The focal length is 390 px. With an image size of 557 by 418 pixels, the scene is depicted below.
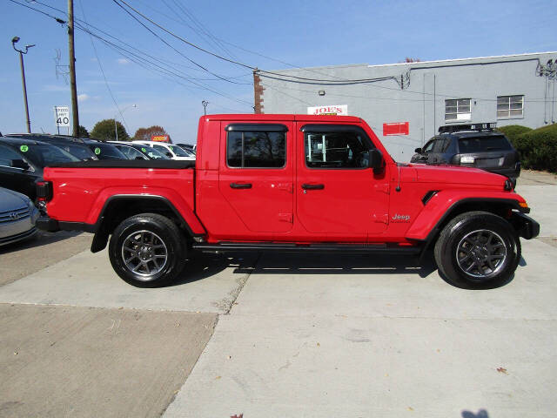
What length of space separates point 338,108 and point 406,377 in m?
23.0

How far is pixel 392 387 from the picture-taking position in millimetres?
2695

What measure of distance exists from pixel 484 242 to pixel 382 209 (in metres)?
1.18

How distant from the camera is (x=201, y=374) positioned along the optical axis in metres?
2.88

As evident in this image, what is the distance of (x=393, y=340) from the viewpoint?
3.32m

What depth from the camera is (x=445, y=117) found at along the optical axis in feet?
76.5

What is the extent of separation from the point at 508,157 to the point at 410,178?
6.23 meters

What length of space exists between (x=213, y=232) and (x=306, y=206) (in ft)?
3.59

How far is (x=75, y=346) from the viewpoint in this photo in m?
3.26

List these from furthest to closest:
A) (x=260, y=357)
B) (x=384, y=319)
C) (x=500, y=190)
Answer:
1. (x=500, y=190)
2. (x=384, y=319)
3. (x=260, y=357)

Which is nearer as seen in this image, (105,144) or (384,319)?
(384,319)

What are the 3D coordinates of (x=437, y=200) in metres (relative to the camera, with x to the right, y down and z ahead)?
(1.74, -0.09, 4.32)

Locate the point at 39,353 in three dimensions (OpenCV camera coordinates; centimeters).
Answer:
(-192, 116, 316)

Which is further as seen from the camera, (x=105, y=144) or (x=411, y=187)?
(x=105, y=144)

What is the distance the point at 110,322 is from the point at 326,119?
3.04m

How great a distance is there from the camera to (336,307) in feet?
13.0

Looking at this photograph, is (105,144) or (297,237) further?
(105,144)

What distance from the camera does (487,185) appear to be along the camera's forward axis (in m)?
4.38

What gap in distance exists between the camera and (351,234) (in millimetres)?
4426

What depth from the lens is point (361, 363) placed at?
2984 mm

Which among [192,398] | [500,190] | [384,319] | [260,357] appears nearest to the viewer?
[192,398]

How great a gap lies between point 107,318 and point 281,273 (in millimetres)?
2083

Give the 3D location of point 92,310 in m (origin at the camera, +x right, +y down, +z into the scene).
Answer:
(-1.86, 1.02, 3.95)
